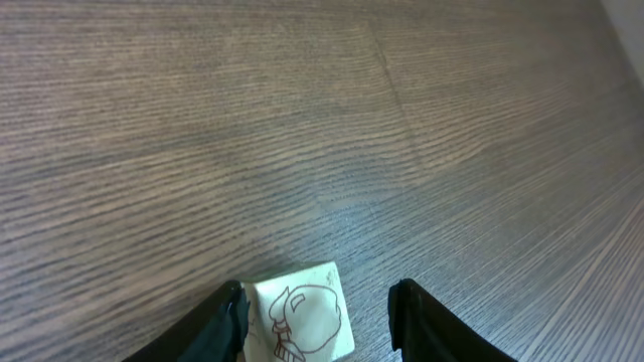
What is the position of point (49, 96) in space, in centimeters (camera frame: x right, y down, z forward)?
(-9.1, -2.8, 10.7)

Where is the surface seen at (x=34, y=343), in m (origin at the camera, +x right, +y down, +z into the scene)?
(-0.081, 0.046, 0.091)

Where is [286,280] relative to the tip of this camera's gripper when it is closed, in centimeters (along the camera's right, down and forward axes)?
(-1.1, -0.3, 0.7)

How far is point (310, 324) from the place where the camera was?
0.332ft

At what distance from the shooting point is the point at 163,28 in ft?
0.434

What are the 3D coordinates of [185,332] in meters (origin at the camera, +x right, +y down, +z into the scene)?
(-0.027, 0.029, 0.063)

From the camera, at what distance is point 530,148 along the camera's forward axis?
0.842 ft

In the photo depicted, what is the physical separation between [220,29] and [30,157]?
8.8 centimetres

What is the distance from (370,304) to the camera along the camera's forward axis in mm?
149

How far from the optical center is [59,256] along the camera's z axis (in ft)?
0.323

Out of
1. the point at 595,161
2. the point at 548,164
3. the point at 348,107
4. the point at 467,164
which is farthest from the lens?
the point at 595,161

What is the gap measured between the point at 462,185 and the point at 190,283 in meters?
0.163

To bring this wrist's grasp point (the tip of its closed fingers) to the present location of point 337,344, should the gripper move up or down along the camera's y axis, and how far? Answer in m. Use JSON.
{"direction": "down", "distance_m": 0.018}

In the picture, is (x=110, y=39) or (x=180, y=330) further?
(x=110, y=39)

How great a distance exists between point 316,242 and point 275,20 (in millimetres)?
111

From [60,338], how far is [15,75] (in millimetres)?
83

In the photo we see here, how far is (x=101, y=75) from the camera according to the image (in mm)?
116

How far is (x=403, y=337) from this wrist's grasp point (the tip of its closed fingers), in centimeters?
2.5

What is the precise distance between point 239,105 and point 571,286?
26.2 cm

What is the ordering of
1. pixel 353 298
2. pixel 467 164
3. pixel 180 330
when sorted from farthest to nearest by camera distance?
pixel 467 164 > pixel 353 298 > pixel 180 330

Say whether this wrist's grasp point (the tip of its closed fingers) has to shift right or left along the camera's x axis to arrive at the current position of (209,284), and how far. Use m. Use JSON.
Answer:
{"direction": "left", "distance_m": 0.040}

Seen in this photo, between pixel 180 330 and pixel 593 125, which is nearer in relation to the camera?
pixel 180 330

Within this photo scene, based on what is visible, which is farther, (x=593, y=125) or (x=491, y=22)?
(x=593, y=125)

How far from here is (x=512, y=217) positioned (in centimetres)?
22.1

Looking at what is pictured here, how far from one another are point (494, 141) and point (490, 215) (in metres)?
0.058

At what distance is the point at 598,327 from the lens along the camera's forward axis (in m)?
0.242

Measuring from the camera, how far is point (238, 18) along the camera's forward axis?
0.152 metres
